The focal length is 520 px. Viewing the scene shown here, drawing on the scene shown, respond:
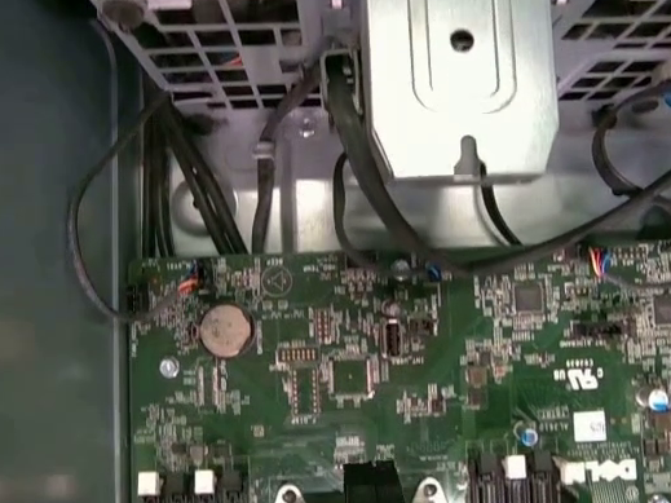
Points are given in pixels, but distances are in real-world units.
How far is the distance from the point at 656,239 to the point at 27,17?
0.808 feet

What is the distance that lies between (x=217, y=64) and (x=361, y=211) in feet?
0.27

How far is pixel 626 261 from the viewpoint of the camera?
0.687 feet

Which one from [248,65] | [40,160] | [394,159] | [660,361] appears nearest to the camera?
[394,159]

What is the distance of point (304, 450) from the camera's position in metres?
0.20

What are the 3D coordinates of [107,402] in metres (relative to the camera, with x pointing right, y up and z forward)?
(-0.085, -0.057, 0.190)

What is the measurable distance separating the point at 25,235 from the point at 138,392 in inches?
3.31

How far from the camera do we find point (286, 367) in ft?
0.67

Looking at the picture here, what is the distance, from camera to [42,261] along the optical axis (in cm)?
15.2

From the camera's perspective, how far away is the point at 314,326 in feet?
0.68

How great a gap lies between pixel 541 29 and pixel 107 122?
158 mm

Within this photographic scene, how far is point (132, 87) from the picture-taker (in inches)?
8.50

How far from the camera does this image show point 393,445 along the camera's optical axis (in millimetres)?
201

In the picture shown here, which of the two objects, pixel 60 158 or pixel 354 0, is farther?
pixel 60 158

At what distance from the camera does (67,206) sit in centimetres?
16.9

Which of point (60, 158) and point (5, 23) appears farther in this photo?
point (60, 158)

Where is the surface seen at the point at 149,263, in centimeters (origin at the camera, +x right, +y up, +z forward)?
(-7.5, -0.5, 20.9)

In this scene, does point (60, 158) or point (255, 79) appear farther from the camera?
point (255, 79)

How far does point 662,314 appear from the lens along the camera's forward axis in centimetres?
20.7

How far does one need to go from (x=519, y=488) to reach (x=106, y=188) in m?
0.20

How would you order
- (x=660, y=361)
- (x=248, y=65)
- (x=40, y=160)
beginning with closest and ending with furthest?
(x=40, y=160), (x=248, y=65), (x=660, y=361)

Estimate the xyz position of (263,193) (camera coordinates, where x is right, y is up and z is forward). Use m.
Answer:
(-0.031, 0.025, 0.225)

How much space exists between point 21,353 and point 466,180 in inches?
5.08
